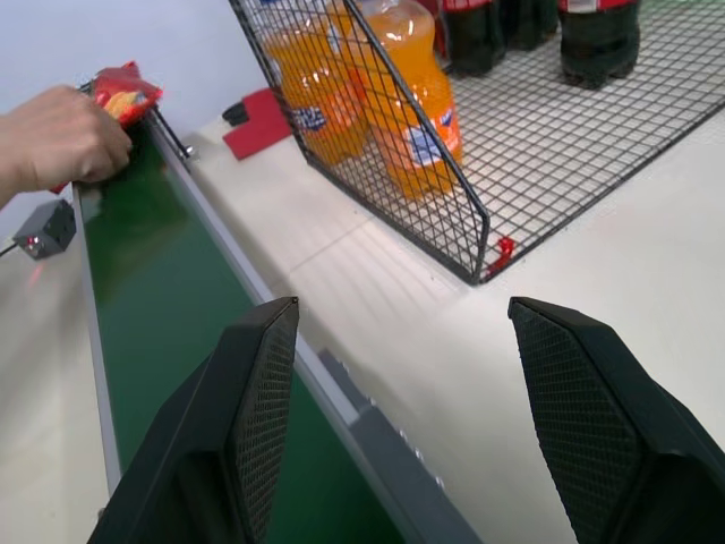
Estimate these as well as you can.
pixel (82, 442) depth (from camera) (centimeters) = 31
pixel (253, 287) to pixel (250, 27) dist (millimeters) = 250
